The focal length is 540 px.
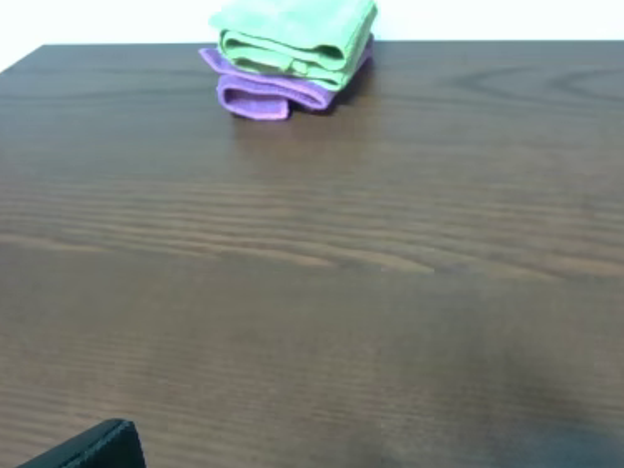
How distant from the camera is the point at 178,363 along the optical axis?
11.76 inches

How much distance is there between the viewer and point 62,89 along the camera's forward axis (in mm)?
612

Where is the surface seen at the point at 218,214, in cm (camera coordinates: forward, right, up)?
(39.7, -6.4, 1.4)

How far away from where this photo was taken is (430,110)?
46.7cm

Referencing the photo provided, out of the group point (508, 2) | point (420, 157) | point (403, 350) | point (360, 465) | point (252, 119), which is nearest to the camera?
point (360, 465)

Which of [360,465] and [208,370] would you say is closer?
[360,465]

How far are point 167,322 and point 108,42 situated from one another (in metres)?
0.510

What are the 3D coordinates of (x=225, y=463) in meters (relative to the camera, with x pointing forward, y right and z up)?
(0.249, -0.039, -0.105)

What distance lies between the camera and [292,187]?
409 millimetres

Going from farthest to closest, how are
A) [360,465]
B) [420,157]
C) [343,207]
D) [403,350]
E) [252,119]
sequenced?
[252,119]
[420,157]
[343,207]
[403,350]
[360,465]

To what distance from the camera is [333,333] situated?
29.6cm

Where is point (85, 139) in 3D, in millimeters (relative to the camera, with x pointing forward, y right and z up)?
(514, -198, 84)

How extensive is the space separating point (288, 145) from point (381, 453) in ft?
0.918

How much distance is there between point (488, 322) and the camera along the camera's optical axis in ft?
0.926

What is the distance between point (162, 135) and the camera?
19.67 inches

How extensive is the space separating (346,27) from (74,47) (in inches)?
15.15

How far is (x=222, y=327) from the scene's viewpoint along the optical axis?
313 mm

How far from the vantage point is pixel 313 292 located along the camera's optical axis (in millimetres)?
323

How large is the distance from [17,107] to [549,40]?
1.790ft

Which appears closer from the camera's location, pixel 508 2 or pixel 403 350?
pixel 403 350

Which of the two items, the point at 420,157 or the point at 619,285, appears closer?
the point at 619,285

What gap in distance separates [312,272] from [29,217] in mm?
233

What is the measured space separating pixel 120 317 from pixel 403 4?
43.6 cm
